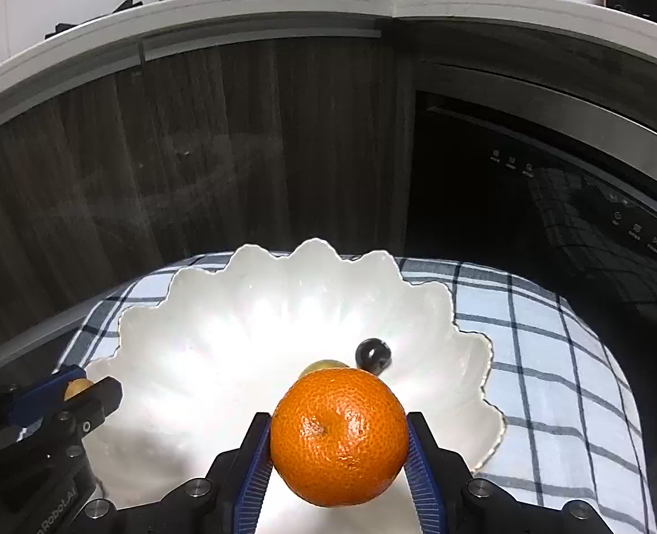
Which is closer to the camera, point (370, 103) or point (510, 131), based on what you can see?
point (510, 131)

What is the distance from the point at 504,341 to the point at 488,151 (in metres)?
0.285

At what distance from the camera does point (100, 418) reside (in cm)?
13.1

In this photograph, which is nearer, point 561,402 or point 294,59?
point 561,402

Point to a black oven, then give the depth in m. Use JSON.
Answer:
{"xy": [589, 206], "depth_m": 0.330}

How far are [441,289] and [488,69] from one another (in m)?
0.345

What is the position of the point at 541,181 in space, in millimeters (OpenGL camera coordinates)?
(268, 121, -385)

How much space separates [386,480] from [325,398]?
31 mm

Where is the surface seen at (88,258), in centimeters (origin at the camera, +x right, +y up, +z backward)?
(-35.2, 2.7, -43.4)

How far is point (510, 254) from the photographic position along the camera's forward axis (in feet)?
1.551

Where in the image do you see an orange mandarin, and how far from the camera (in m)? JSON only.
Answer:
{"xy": [338, 437], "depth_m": 0.088}

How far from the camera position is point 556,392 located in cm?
24.0

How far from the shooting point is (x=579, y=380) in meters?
0.244

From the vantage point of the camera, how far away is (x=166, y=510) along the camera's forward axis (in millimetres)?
56

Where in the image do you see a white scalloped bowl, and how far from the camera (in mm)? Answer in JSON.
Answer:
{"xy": [218, 344], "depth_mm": 295}

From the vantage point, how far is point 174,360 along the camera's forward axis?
0.272m

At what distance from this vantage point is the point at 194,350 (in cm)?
28.5

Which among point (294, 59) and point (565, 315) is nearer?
point (565, 315)

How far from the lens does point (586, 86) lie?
10.96 inches

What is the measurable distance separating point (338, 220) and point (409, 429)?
1.849 ft

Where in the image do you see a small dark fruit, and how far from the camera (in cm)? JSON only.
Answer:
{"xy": [373, 355], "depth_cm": 26.3}
